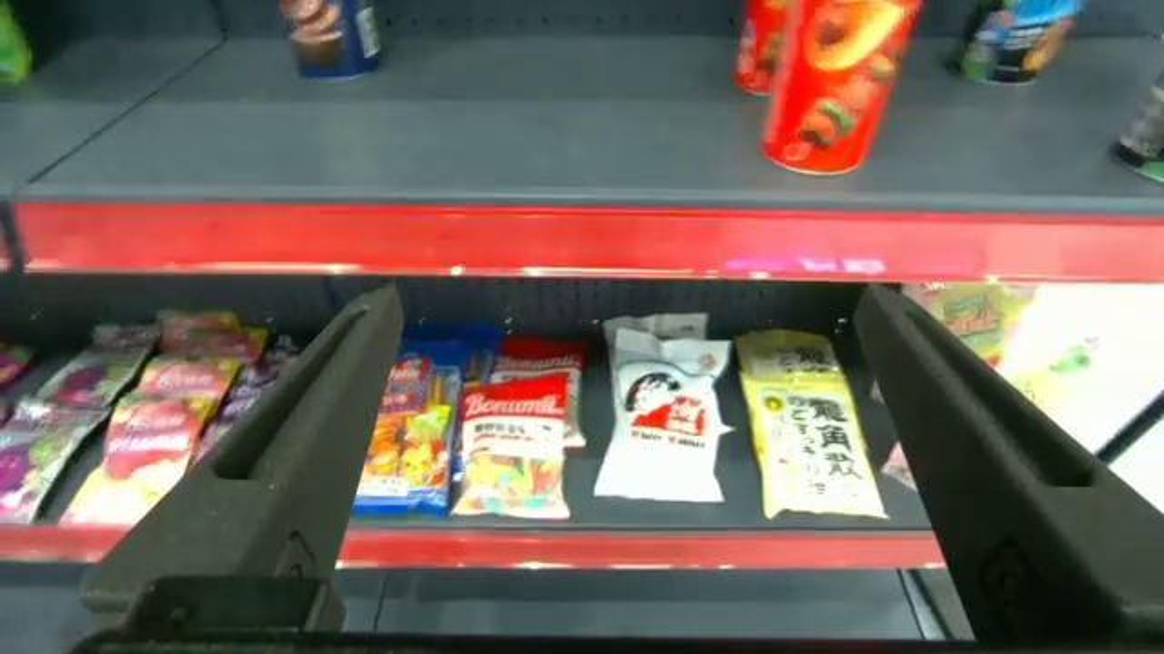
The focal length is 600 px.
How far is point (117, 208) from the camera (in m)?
0.34
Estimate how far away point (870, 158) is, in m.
0.37
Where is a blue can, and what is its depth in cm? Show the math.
Location: (333, 28)
Edge pixels: (290, 39), (379, 39)
Size in the image = 379 − 290 = 89 px
Real size ≈ 6.6 cm
Depth = focal length × real size ÷ size in the image = 600 × 6.6 ÷ 89 = 44.5 cm
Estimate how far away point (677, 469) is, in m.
0.67
